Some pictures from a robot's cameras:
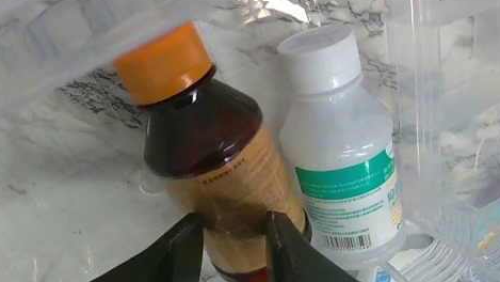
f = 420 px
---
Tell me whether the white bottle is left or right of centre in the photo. right
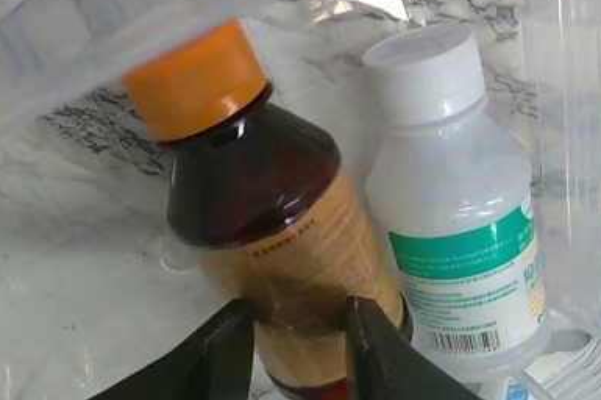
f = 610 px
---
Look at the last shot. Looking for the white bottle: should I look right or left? right
